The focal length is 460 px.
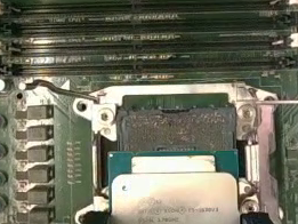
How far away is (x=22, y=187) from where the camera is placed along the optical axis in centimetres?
23.3

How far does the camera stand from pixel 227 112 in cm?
22.6

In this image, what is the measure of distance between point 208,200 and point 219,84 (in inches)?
3.33

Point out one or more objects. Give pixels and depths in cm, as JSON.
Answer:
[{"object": "cpu cover", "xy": [265, 128], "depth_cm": 21.9}]

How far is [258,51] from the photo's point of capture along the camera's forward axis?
0.739 ft

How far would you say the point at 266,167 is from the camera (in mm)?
218

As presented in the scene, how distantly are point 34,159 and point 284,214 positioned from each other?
127 mm

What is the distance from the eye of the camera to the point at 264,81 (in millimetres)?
229

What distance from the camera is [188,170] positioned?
0.531 feet

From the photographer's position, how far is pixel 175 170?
162mm

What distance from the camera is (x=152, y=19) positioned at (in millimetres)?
226

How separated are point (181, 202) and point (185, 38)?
0.317 feet

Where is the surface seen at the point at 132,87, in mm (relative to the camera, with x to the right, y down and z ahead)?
(-8, -13, 228)

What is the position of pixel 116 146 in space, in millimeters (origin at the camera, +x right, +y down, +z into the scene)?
(-16, 17, 228)
